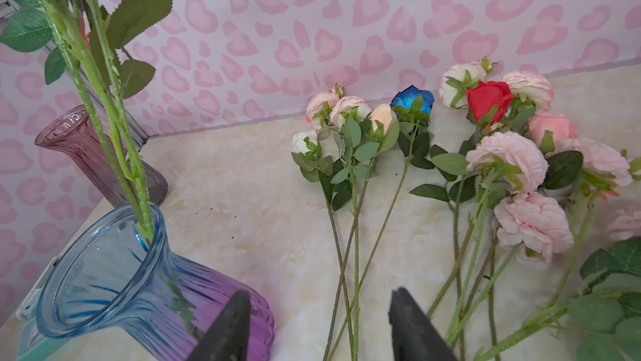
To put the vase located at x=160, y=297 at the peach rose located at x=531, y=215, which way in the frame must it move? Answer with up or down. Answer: up
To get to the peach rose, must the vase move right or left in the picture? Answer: right
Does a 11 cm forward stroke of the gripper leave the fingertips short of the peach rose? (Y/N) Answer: Y
